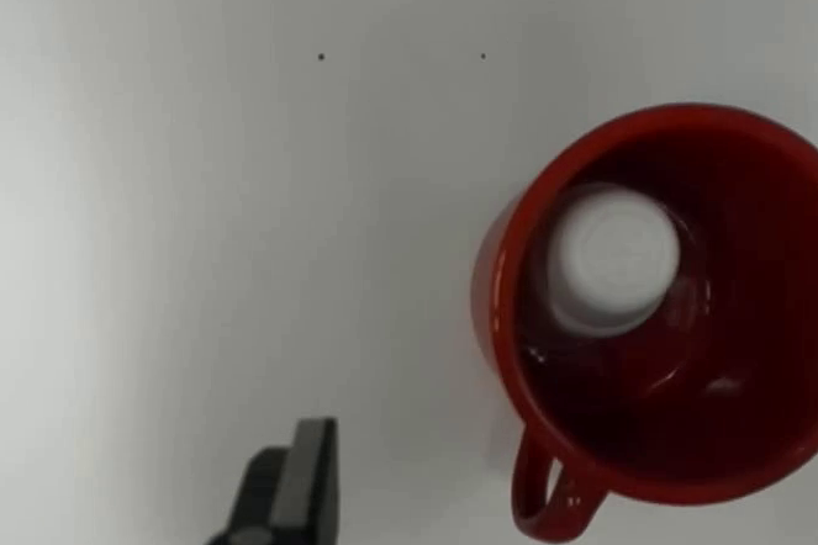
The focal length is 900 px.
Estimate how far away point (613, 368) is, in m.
0.273
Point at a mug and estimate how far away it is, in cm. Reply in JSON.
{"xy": [775, 324], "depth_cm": 22.5}
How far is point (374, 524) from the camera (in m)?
0.290
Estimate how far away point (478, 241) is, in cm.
28.2
